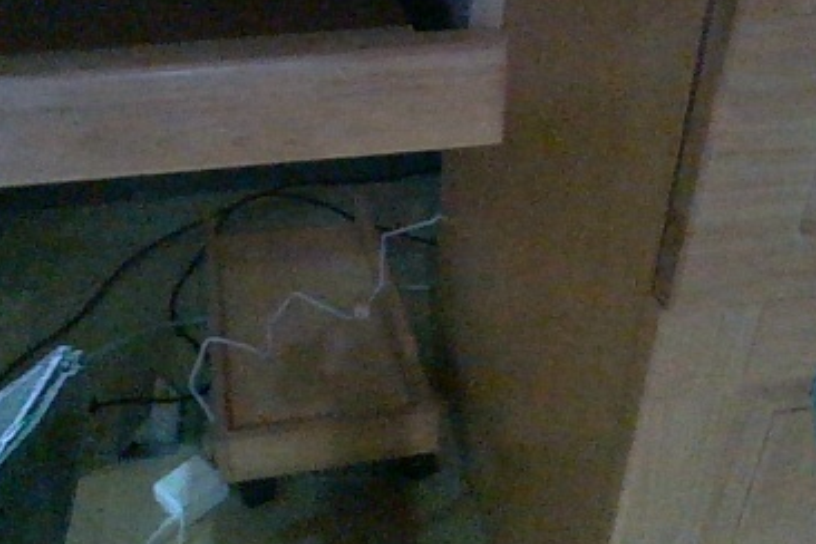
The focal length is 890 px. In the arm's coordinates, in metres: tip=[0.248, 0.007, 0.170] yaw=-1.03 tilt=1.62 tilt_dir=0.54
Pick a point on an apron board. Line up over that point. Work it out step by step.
Apron board: pixel (83, 117)
Spot straight below the gripper: (440, 448)
Gap right in the picture ≈ -0.116 m
Gap up in the picture ≈ 0.221 m
Picture right, in the arm's axes = (cos(yaw), sin(yaw)) = (cos(-1.03), sin(-1.03)) = (0.515, -0.857)
Picture up, in the arm's axes = (-sin(yaw), cos(yaw)) = (0.857, 0.515)
Move = gap right · picture right + gap up · picture up = -0.116 · (0.515, -0.857) + 0.221 · (0.857, 0.515) = (0.130, 0.213) m
New position = tip + move = (0.248, 0.007) + (0.130, 0.213) = (0.378, 0.220) m
Distance to move = √(0.130² + 0.213²) = 0.250 m
Lined up already (within 0.02 m)? 0.250 ≥ 0.02, so no
